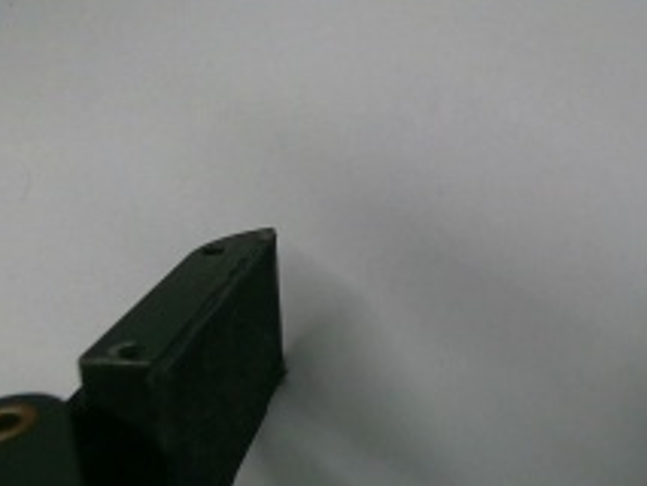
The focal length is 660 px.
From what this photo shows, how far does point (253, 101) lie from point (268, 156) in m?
0.014

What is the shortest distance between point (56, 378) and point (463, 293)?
6.5 cm

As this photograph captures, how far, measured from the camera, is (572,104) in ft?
0.400

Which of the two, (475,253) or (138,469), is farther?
(475,253)

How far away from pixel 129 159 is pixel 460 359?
7.2 centimetres

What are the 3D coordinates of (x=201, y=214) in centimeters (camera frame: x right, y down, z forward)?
(-2.1, -0.5, 12.3)

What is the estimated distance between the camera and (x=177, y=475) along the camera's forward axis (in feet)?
0.217

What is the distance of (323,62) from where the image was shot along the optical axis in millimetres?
136

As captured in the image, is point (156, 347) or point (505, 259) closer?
point (156, 347)

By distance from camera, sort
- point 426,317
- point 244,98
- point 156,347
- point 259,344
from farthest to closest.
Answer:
1. point 244,98
2. point 426,317
3. point 259,344
4. point 156,347

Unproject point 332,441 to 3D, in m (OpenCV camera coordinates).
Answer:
(0.002, 0.030, 0.101)

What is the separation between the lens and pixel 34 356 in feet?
0.377

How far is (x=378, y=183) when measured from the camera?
12.0 cm

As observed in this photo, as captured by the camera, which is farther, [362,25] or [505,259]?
[362,25]

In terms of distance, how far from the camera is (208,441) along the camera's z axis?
0.237ft

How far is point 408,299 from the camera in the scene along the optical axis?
0.109 m

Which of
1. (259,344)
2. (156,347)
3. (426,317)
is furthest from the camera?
(426,317)

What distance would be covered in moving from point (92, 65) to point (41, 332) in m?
0.057

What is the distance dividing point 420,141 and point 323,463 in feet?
0.195

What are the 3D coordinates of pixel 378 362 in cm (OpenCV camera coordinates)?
(0.9, 1.9, 10.5)

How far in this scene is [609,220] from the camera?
0.360ft

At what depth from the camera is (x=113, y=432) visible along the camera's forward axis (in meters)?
0.065
